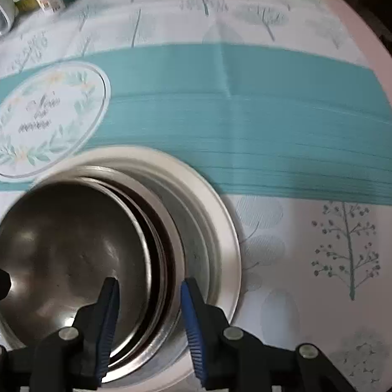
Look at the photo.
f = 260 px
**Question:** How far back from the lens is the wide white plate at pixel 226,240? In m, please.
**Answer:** About 0.202 meters.

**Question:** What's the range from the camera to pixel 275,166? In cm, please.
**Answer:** About 24.2 centimeters.

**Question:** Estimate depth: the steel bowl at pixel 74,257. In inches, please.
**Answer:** About 5.3 inches.

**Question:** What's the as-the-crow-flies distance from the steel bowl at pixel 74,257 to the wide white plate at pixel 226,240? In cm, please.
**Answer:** About 11.7 centimeters.

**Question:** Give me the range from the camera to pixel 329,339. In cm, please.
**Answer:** About 18.1 centimeters.

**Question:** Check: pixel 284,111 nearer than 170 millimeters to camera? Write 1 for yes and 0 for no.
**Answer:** 0

